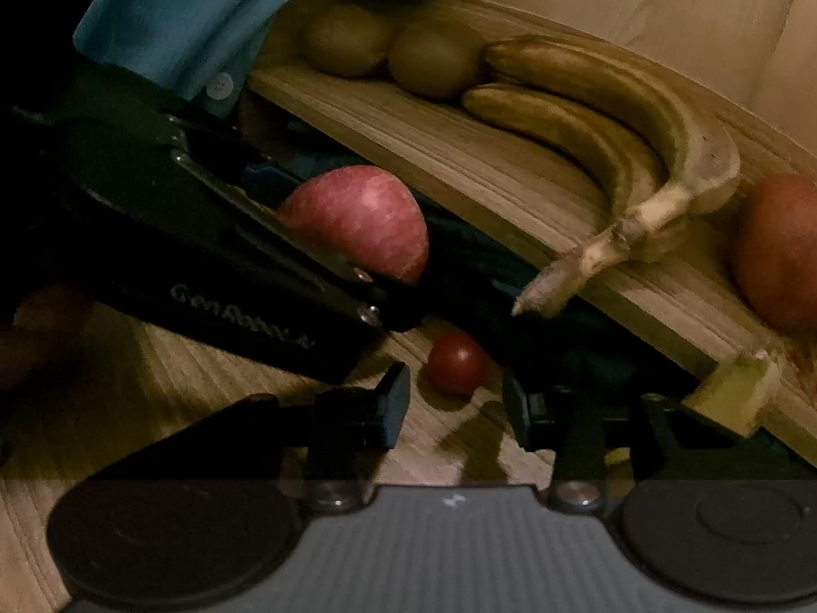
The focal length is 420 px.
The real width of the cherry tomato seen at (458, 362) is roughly 2.5 centimeters.
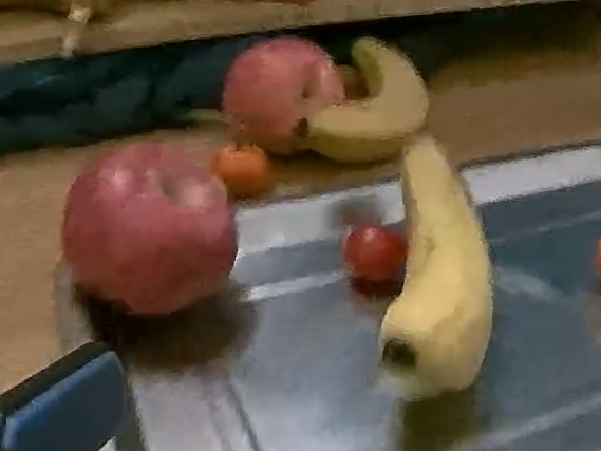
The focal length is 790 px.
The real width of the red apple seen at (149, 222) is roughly 6.3 centimeters.
